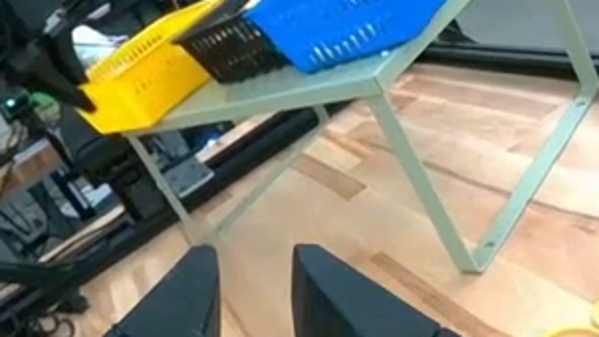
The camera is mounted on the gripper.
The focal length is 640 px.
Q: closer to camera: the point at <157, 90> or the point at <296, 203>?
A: the point at <157, 90>
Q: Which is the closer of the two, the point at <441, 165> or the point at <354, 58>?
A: the point at <354, 58>
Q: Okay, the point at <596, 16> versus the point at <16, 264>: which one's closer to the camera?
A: the point at <16, 264>
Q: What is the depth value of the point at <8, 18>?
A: 0.484 m
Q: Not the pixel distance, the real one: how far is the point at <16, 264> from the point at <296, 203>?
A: 0.334 m
